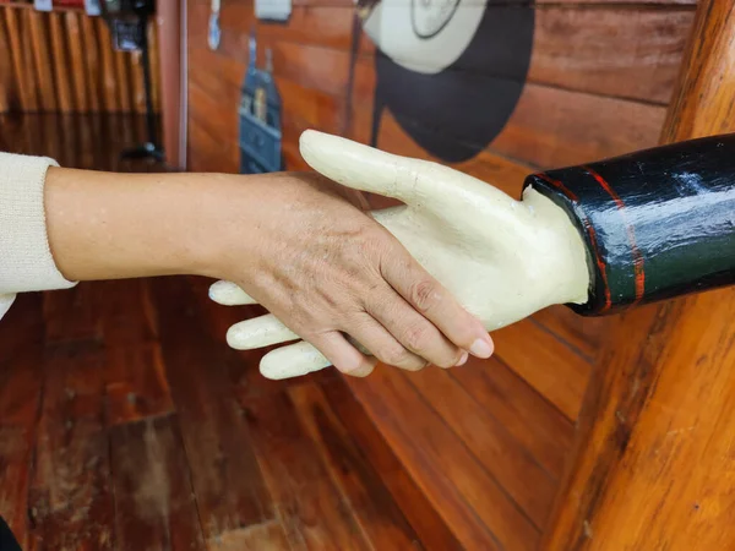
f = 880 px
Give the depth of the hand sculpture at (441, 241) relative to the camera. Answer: Roughly 569 mm from the viewpoint.
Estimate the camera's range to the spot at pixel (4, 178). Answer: Around 563 mm.
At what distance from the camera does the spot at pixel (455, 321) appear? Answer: Somewhere near 554 mm.
